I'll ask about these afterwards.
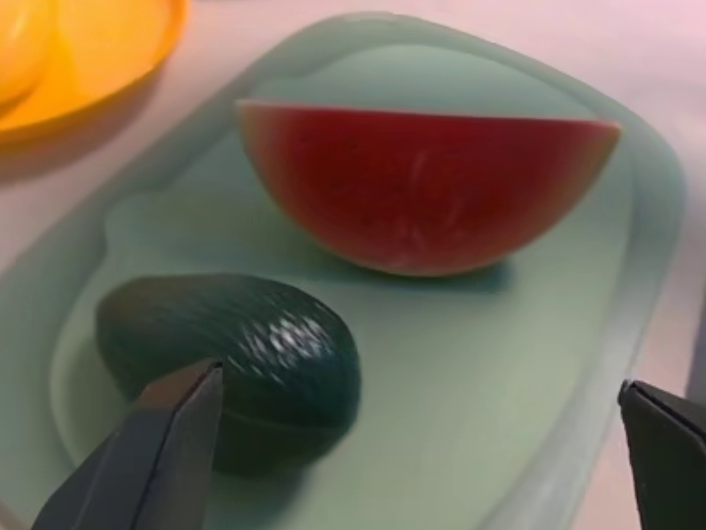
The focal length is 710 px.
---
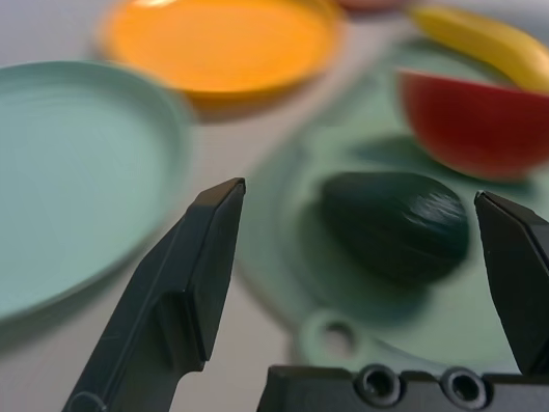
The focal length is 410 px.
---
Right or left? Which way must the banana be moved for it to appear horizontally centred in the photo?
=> left
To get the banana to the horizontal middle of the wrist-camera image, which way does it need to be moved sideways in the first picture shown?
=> right
